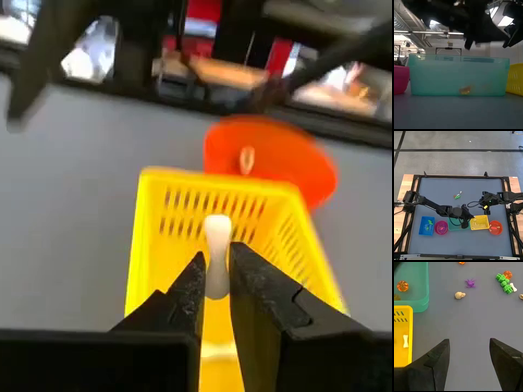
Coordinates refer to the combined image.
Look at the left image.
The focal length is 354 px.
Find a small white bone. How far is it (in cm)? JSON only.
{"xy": [219, 245], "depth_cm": 10.0}
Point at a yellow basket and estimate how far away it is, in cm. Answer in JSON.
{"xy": [179, 207], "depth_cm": 25.6}
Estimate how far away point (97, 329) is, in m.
0.21
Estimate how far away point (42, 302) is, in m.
0.22
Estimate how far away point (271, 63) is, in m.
0.74
